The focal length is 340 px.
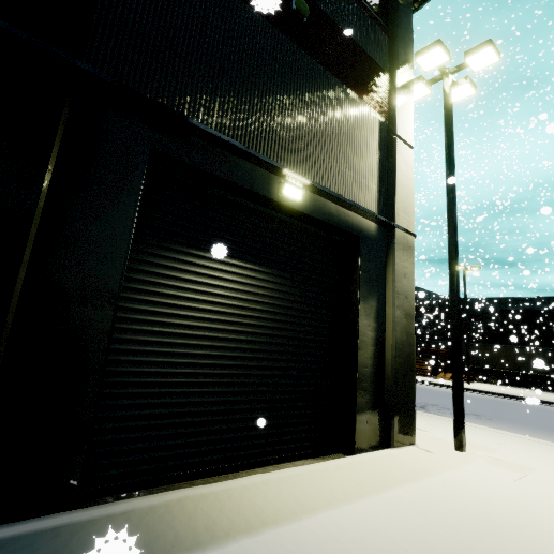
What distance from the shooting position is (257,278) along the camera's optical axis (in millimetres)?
6142

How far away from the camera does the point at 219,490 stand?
4561 millimetres

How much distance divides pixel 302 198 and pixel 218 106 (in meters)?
2.27

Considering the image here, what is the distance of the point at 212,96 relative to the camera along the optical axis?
5.33 meters

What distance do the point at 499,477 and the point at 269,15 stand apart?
9.51 m

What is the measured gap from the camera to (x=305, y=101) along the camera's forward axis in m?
6.87

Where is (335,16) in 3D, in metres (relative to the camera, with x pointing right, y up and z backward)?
(1.39, 6.25, -7.82)

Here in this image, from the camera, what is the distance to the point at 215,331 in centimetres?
550

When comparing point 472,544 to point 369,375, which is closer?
point 472,544

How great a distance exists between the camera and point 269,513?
4144 millimetres

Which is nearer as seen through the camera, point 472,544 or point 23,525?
point 23,525

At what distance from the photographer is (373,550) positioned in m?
3.71

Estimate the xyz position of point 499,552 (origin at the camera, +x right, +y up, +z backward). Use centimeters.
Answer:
(234, -288, -400)

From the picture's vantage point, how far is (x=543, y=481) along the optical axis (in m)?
6.61

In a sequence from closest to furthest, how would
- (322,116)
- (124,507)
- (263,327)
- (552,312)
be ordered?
1. (124,507)
2. (263,327)
3. (322,116)
4. (552,312)

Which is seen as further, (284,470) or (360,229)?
(360,229)

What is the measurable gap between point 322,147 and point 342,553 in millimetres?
6472

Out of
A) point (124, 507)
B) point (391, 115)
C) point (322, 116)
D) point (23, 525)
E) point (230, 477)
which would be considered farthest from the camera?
point (391, 115)

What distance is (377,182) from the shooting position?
27.7ft

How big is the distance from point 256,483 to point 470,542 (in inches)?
100

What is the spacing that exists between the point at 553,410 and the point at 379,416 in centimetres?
1824

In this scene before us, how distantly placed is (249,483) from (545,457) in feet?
24.5

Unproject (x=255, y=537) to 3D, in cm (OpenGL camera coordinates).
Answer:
(-23, -258, -363)
